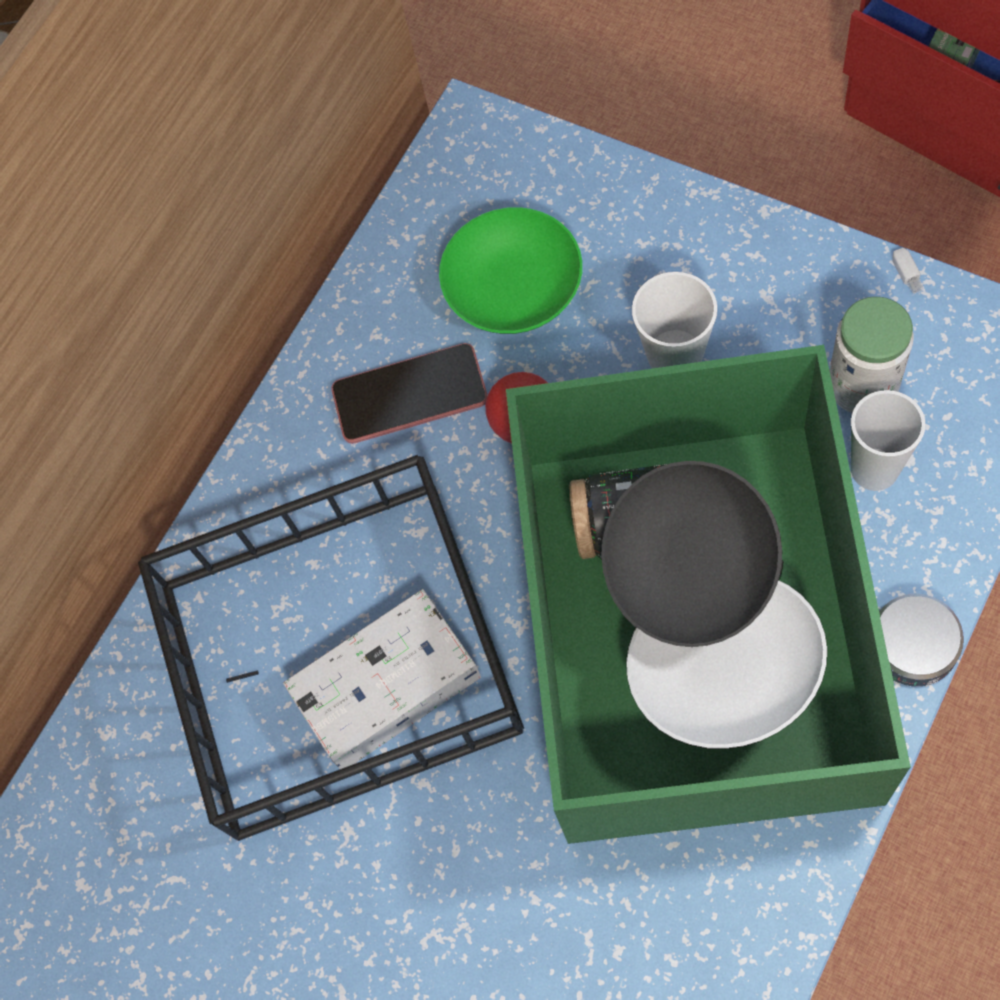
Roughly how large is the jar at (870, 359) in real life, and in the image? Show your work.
Physical size ≈ 10.4 cm
Edge pixels: (863, 397), (882, 297)
Size in the image = √((882 - 863)² + (397 - 297)²) = 102 px
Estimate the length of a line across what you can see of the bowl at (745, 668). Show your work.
Physical size ≈ 17.9 cm
Edge pixels: (637, 704), (825, 642)
Size in the image = √((825 - 637)² + (704 - 642)²) = 198 px
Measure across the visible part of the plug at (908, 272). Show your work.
Physical size ≈ 5.1 cm
Edge pixels: (897, 250), (918, 291)
Size in the image = √((918 - 897)² + (291 - 250)²) = 46 px
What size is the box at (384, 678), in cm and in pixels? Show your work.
Physical size ≈ 16.3 cm
Edge pixels: (311, 728), (452, 633)
Size in the image = √((452 - 311)² + (728 - 633)²) = 170 px
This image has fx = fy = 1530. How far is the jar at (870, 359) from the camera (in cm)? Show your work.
Distance = focal length · physical size / size in the image = 1530 · 10.4 / 102 = 156.0 cm
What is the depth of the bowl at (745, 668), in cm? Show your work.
Distance = focal length · physical size / size in the image = 1530 · 17.9 / 198 = 138.3 cm
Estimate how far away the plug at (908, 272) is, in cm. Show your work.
Distance = focal length · physical size / size in the image = 1530 · 5.1 / 46 = 169.6 cm
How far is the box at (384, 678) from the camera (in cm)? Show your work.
Distance = focal length · physical size / size in the image = 1530 · 16.3 / 170 = 146.7 cm
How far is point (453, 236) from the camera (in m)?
1.67
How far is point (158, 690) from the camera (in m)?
1.55
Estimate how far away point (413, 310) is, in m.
1.68
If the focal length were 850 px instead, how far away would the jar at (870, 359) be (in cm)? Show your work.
Distance = focal length · physical size / size in the image = 850 · 10.4 / 102 = 86.7 cm
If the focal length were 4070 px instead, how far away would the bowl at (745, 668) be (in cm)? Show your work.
Distance = focal length · physical size / size in the image = 4070 · 17.9 / 198 = 367.9 cm
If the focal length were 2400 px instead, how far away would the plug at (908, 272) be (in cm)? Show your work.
Distance = focal length · physical size / size in the image = 2400 · 5.1 / 46 = 266.1 cm
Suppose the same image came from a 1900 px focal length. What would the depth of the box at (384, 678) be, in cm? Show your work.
Distance = focal length · physical size / size in the image = 1900 · 16.3 / 170 = 182.2 cm
